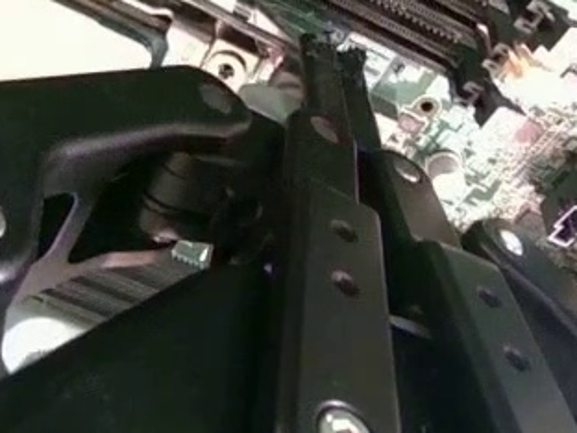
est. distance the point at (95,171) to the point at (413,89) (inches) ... 3.5
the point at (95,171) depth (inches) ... 3.8
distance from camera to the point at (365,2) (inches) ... 5.7
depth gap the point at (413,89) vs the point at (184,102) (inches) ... 2.1
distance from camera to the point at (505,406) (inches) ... 3.1
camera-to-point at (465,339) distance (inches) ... 3.4
